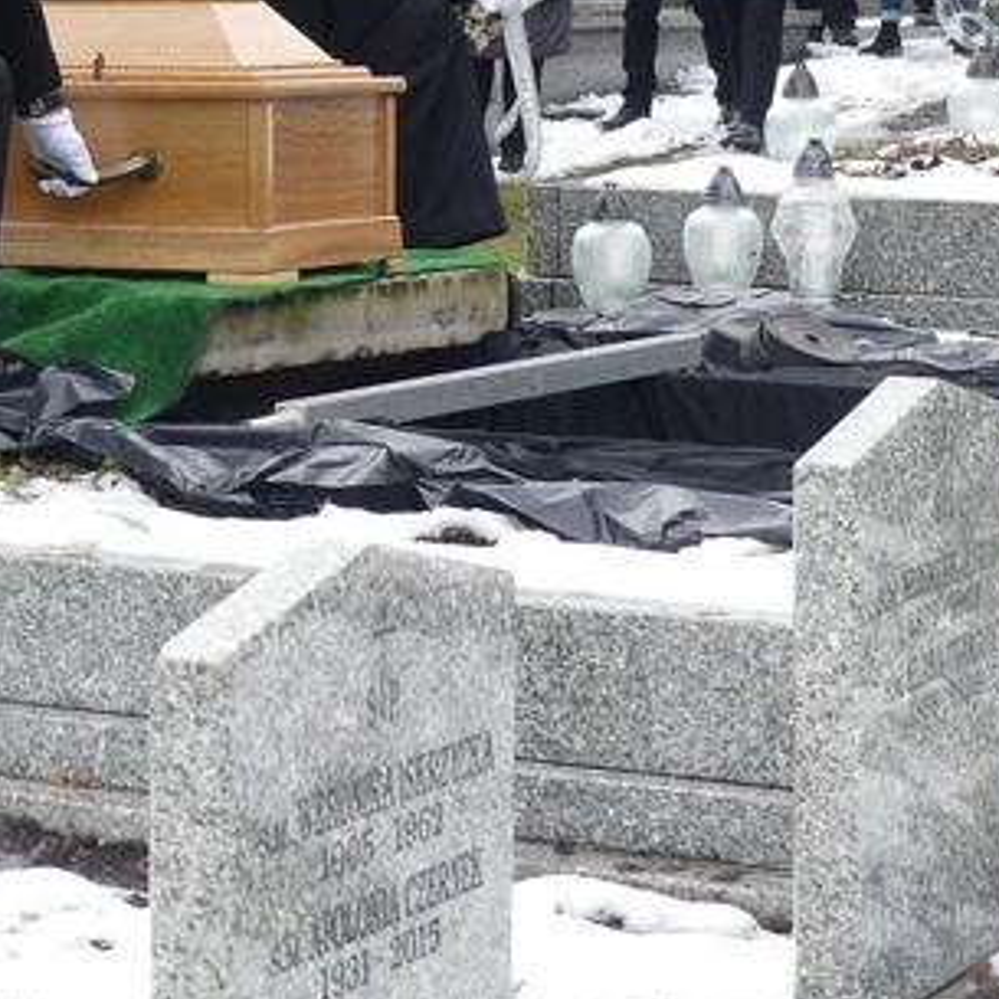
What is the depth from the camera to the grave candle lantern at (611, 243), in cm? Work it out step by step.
Edges: (609, 183), (609, 318)
True span parallel to the image plane ~ 30.2 cm
Span in pixels = 318 - 183 = 135 px
Focal length ~ 3800 px
Depth = focal length * true span / span in pixels = 3800 * 30.2 / 135 = 850.1 cm
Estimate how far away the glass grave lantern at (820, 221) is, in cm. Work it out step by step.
Edges: (810, 138), (823, 304)
True span parallel to the image plane ~ 38.3 cm
Span in pixels = sqrt((823 - 810)**2 + (304 - 138)**2) = 167 px
Depth = focal length * true span / span in pixels = 3800 * 38.3 / 167 = 871.5 cm
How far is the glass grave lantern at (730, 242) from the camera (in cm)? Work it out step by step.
Edges: (719, 166), (731, 301)
True span parallel to the image plane ~ 30.7 cm
Span in pixels = sqrt((731 - 719)**2 + (301 - 166)**2) = 136 px
Depth = focal length * true span / span in pixels = 3800 * 30.7 / 136 = 857.8 cm
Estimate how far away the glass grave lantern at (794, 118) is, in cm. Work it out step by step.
Edges: (794, 63), (794, 161)
True span parallel to the image plane ~ 26.4 cm
Span in pixels = 161 - 63 = 98 px
Depth = focal length * true span / span in pixels = 3800 * 26.4 / 98 = 1023.7 cm
